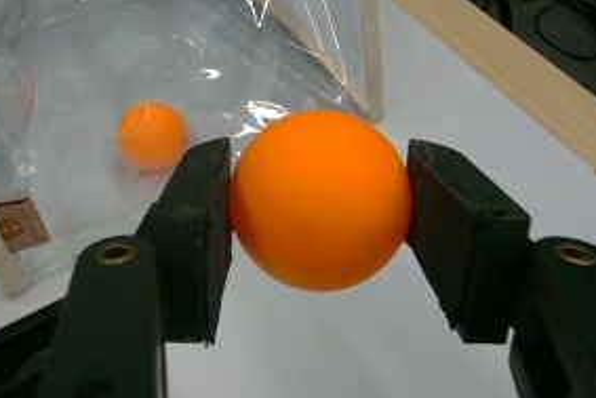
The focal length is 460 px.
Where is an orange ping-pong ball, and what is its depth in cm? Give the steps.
Location: (150, 125)
Endpoints: (116, 135), (186, 135)
Apparent span = 186 − 116 = 70 px
True span ≈ 3.9 cm
Depth = focal length × true span ÷ apparent span = 460 × 3.9 ÷ 70 = 25.6 cm
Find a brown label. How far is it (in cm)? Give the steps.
Location: (13, 215)
Endpoints: (1, 232), (37, 214)
Apparent span = √((37 − 1)² + (232 − 214)²) = 40 px
True span ≈ 1.8 cm
Depth = focal length × true span ÷ apparent span = 460 × 1.8 ÷ 40 = 20.7 cm
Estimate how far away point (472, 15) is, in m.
0.447
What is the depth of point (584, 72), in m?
1.371
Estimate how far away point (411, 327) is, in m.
0.240
